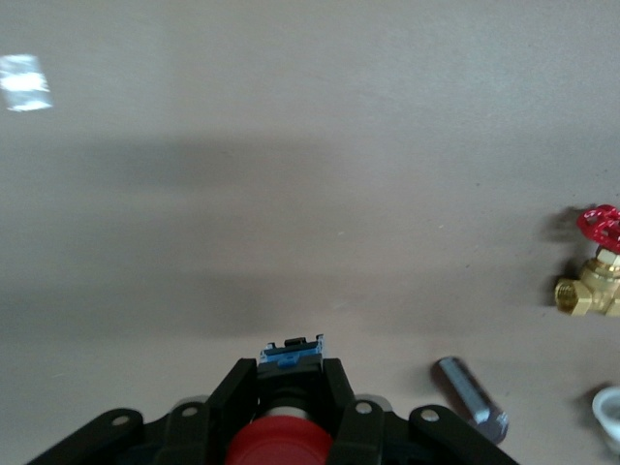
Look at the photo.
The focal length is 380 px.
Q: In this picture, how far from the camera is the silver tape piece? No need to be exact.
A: The silver tape piece has a depth from the camera of 23 centimetres.
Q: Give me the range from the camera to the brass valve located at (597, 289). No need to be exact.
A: The distance from the camera to the brass valve located at (597, 289) is 25 centimetres.
